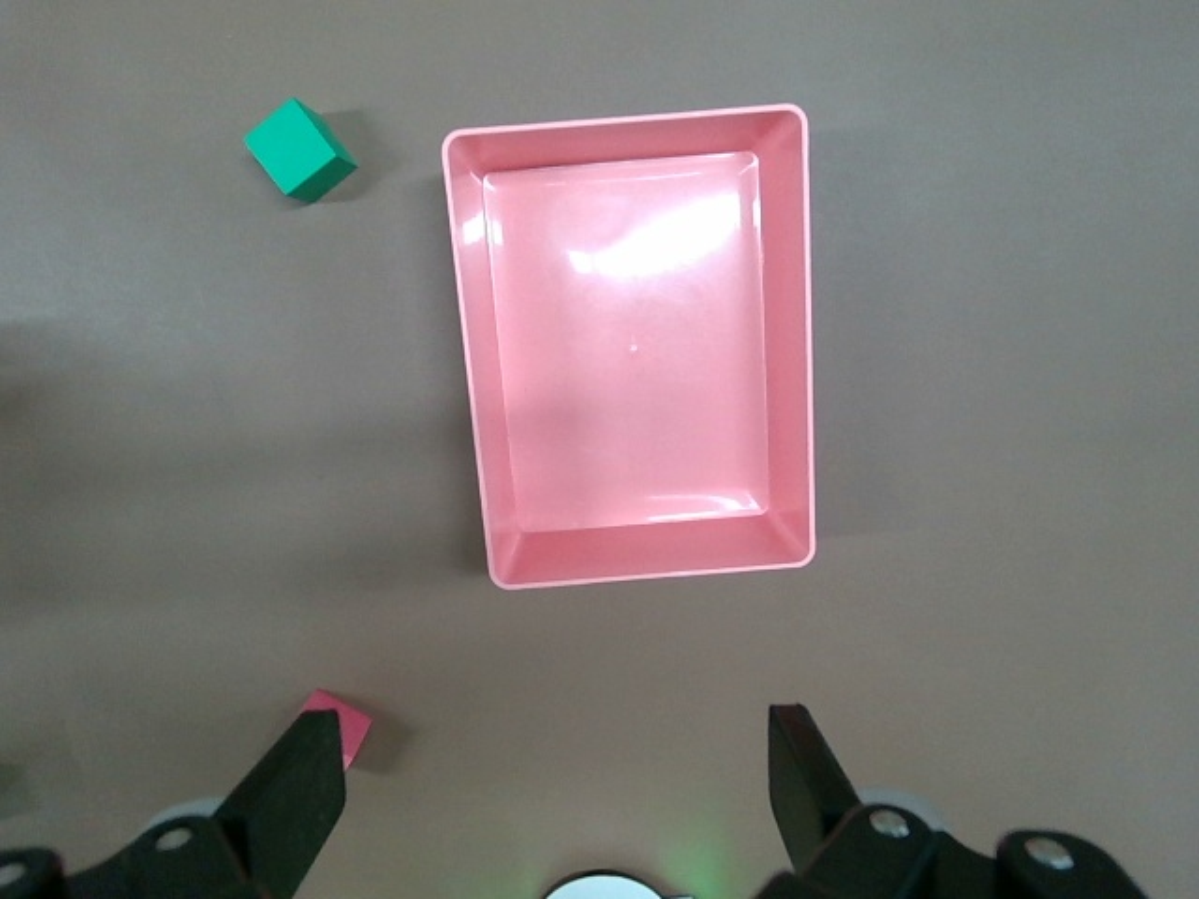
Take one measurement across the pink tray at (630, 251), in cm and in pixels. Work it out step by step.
Physical size: about 32.4 cm
Edges: (623, 119), (658, 575)
Size in the image = sqrt((658 - 623)^2 + (575 - 119)^2) = 457 px
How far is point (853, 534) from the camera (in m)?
0.63
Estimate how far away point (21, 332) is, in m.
0.59
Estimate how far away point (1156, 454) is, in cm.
61.9
